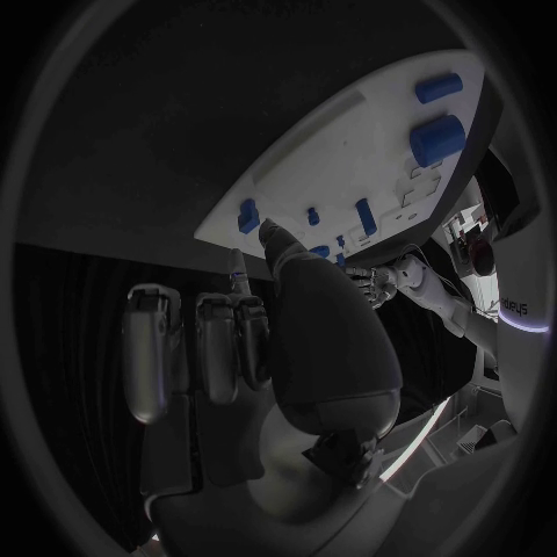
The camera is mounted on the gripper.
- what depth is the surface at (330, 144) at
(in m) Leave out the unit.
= 0.104
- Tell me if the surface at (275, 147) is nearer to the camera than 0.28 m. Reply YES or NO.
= YES
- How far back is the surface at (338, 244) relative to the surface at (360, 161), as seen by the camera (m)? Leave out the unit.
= 0.206
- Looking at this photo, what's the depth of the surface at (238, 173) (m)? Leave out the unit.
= 0.138
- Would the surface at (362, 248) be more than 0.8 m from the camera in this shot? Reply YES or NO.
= NO
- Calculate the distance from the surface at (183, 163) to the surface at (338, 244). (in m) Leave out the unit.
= 0.313
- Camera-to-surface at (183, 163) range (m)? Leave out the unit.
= 0.110
